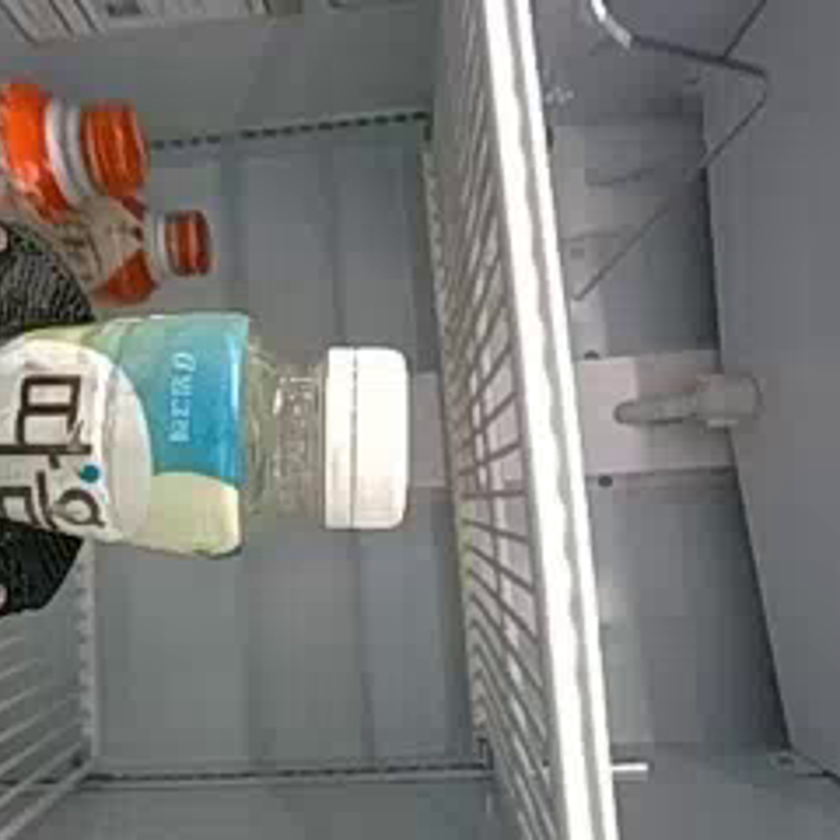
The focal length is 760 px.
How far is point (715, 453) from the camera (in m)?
0.529
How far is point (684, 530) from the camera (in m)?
0.538
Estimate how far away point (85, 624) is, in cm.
55.7
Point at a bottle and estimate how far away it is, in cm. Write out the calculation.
Pixel: (131, 428)
Edges: (52, 330), (52, 530)
Span in the image = 530 - 330 = 200 px
True span ≈ 4.0 cm
Depth = focal length * true span / span in the image = 760 * 4.0 / 200 = 15.2 cm
